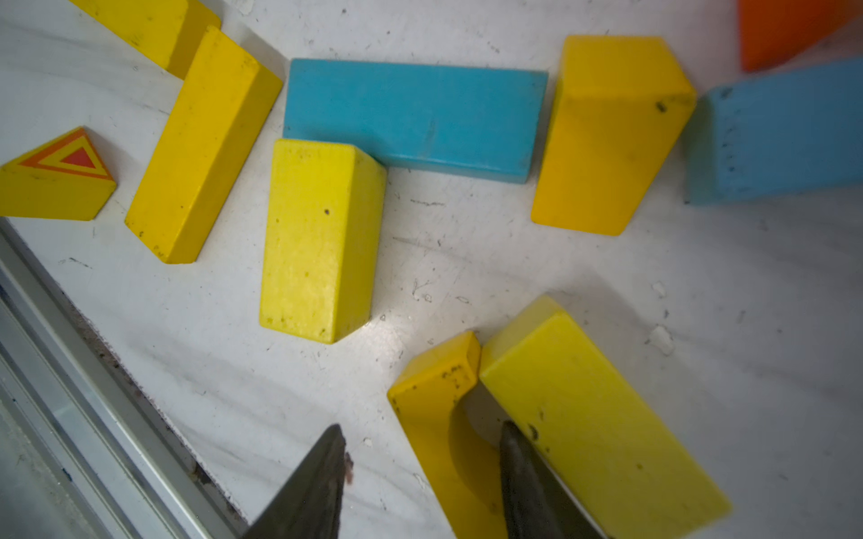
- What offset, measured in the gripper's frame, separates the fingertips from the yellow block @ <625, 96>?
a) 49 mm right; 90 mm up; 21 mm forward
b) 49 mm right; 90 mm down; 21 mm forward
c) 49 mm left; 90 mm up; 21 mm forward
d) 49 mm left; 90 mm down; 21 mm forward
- a
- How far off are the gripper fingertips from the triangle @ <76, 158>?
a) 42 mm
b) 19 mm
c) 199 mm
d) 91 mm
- c
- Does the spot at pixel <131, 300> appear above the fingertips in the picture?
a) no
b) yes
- b
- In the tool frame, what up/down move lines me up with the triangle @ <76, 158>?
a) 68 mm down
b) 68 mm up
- b
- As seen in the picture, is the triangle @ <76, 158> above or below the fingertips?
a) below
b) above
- b
